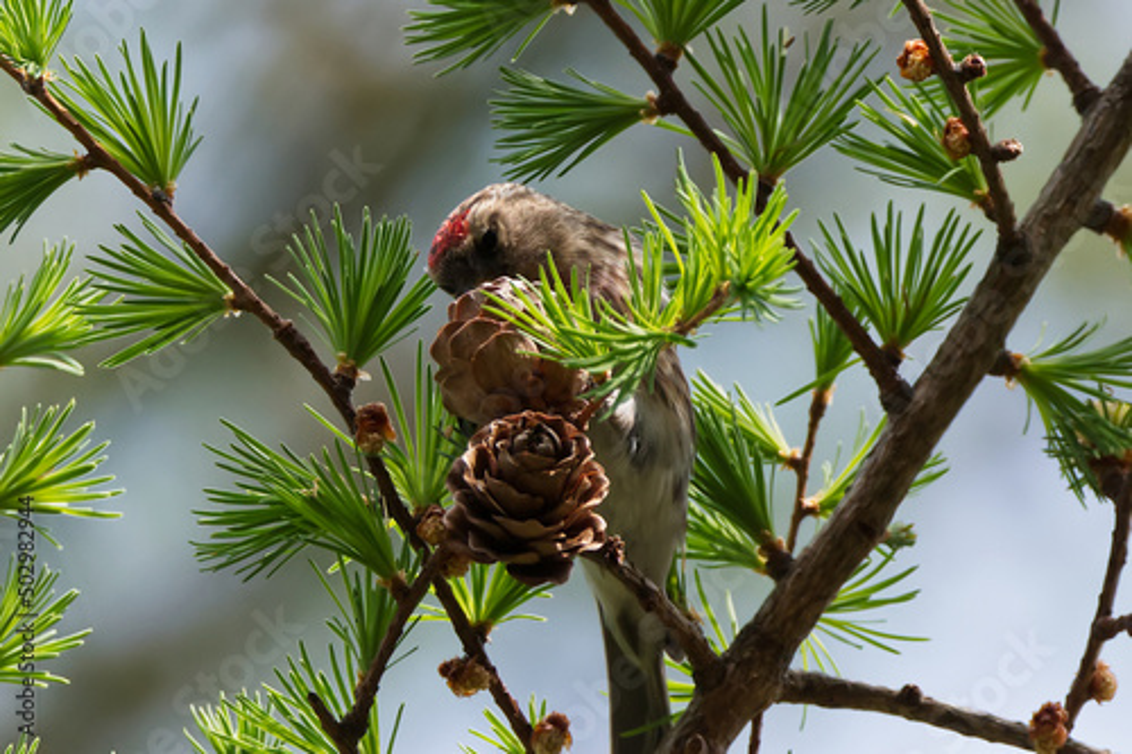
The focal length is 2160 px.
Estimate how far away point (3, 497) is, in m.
0.342
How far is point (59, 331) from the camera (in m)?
0.353
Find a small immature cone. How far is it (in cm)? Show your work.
Position in the image: (528, 497)
Opposite edges: (526, 413), (530, 585)
Size in pixels = sqrt((530 - 526)^2 + (585 - 413)^2) = 172 px
Real size: about 2.3 cm
Distance from the camera = focal length * real size / size in pixels = 2160 * 2.3 / 172 = 28.9 cm
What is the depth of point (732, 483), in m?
0.378
